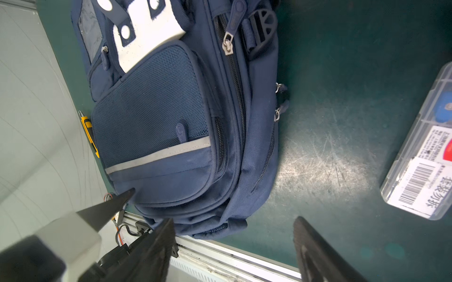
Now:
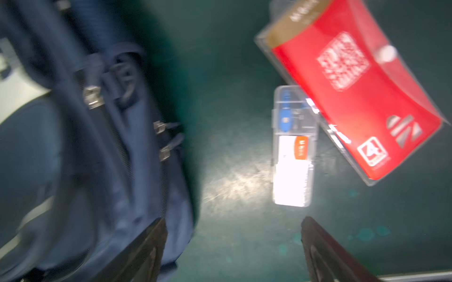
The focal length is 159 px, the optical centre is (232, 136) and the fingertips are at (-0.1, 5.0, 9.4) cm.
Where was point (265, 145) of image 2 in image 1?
[390, 133]
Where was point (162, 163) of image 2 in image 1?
[273, 124]
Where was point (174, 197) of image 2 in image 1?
[271, 161]
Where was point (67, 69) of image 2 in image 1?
[210, 11]
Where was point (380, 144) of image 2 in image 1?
out of view
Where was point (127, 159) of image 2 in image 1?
[244, 111]
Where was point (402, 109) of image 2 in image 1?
out of view
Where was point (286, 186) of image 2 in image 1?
[413, 187]
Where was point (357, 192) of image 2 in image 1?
out of view
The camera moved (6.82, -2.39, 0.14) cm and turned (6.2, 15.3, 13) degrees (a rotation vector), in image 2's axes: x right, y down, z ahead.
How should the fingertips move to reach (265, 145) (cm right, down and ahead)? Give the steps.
Match in image 1: (390, 133)
Lens distortion: small
With the camera's turn undone = (390, 133) rotated by (-6.2, -15.3, -13) degrees = (320, 125)
Disparity in x = 320 − 265 = 55 px
Pixels from centre = 320 − 232 = 88 px
Depth = (focal length × move right − pixels from centre × move ahead) / disparity = (159 × 6.82 − 88 × 0.14) / 55 = (1084.38 − 12.32) / 55 = 1072.06 / 55 = 19.5 cm
Right of the camera = (x − centre x) × depth / focal length = (265 − 232) × 19.5 / 159 = 4.0 cm
Down from the camera = (y − centre y) × depth / focal length = (145 − 136) × 19.5 / 159 = 1.1 cm
From the fingertips = (right, down, depth) − fingertips = (4.0, 1.1, 19.5) − (-0.1, 5.0, 9.4) = (4.1, -3.9, 10.1) cm
Between the fingers? no
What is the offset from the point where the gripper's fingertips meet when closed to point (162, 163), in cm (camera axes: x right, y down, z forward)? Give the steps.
Match in image 1: (273, 124)
Lens distortion: small
With the camera's turn undone = (273, 124) rotated by (-6.2, -15.3, -13) degrees = (228, 137)
Disparity in x = 228 − 162 = 66 px
Pixels from centre = 228 − 232 = -4 px
Depth = (focal length × move right − pixels from centre × move ahead) / disparity = (159 × 6.82 − (-4) × 0.14) / 66 = (1084.38 − (-0.56)) / 66 = 1084.94 / 66 = 16.4 cm
Right of the camera = (x − centre x) × depth / focal length = (162 − 232) × 16.4 / 159 = -7.2 cm
Down from the camera = (y − centre y) × depth / focal length = (163 − 136) × 16.4 / 159 = 2.8 cm
From the fingertips = (right, down, depth) − fingertips = (-7.2, 2.8, 16.4) − (-0.1, 5.0, 9.4) = (-7.1, -2.2, 7.0) cm
Between the fingers? no
